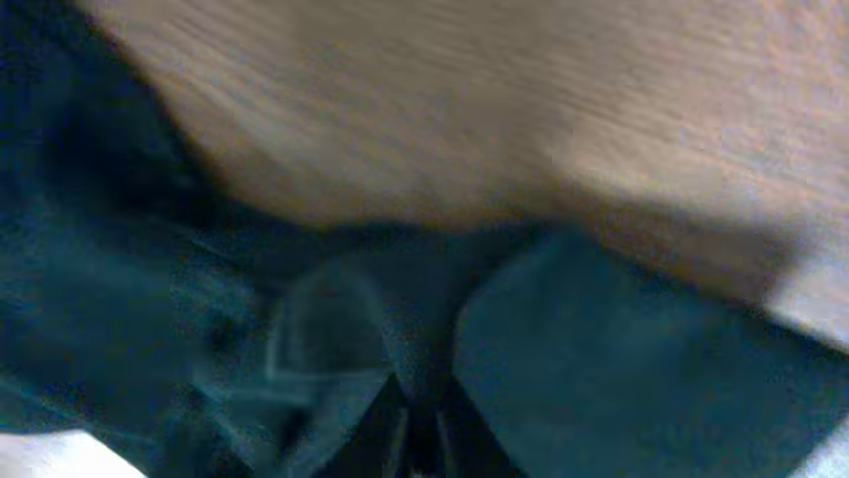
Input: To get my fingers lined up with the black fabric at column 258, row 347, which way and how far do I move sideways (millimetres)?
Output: Left: 57 mm
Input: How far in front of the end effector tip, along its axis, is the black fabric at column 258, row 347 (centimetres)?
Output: 4.8 cm
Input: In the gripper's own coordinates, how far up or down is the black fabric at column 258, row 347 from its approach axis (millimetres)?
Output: Down: 26 mm
